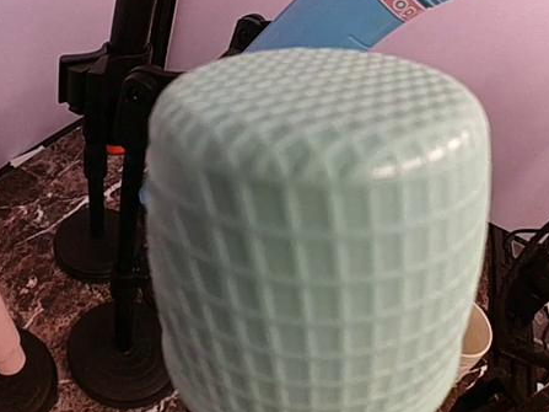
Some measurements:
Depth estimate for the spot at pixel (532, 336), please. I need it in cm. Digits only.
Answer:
52.3
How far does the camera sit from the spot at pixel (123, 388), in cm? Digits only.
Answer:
34.2
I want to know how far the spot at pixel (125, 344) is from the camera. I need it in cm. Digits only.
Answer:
35.8
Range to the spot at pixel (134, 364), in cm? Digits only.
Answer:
36.1
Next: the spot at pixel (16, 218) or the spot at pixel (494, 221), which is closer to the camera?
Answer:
spot at pixel (16, 218)
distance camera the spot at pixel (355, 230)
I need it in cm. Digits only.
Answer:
4.0
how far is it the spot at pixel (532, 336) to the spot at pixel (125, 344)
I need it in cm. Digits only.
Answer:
54.7
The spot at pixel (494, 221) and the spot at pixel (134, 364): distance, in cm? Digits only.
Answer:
67.8
